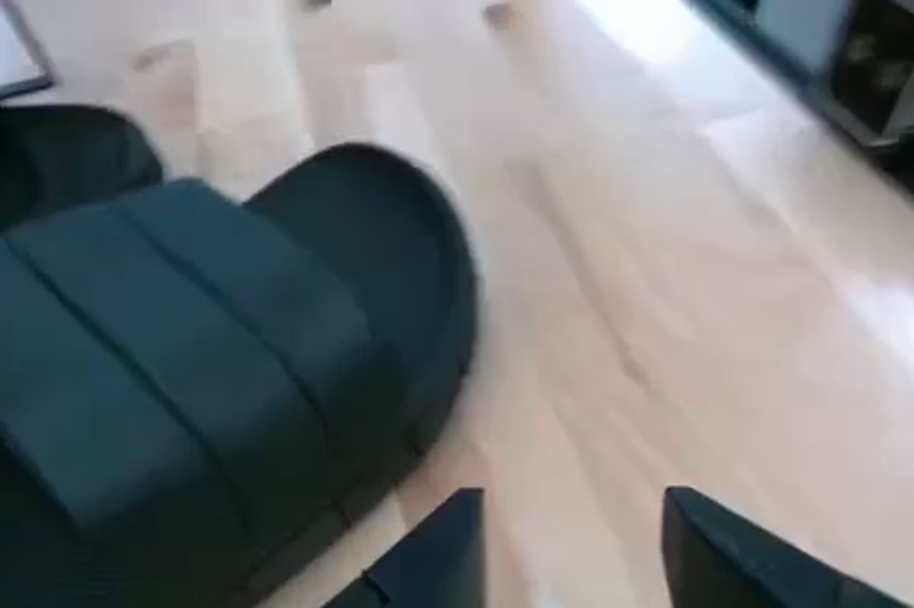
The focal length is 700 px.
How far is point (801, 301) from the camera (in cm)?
20.4
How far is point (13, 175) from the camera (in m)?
0.242
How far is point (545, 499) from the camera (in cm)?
17.1
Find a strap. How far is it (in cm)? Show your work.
Location: (95, 346)
Opposite edges: (21, 461), (283, 238)
Apparent span = √((283 − 21)² + (461 − 238)²) = 344 px
True span ≈ 7.4 cm
Distance from the camera = focal length × true span / apparent span = 700 × 7.4 / 344 = 15.1 cm
